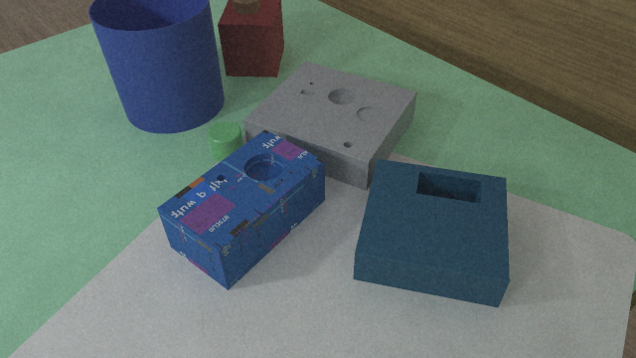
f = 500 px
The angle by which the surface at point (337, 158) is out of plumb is 0°.
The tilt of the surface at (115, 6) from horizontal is 89°.
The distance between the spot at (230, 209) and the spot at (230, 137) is 12.2 cm.
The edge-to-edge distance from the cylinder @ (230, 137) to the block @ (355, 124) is 0.4 cm.
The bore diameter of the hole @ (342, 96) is 3.0 cm.
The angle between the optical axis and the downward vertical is 46°.
